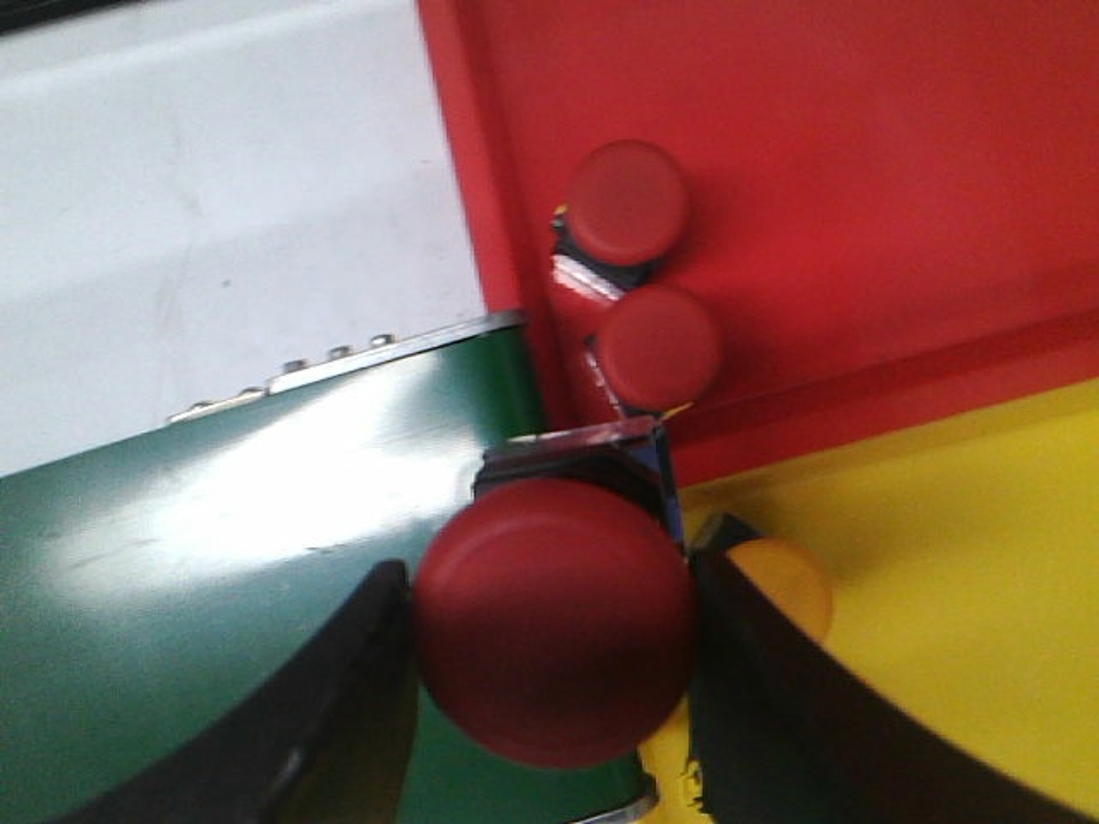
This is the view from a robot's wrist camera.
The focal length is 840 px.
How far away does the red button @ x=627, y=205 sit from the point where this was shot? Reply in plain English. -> About 25.2 cm.
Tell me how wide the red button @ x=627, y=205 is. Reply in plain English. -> roughly 3.6 cm
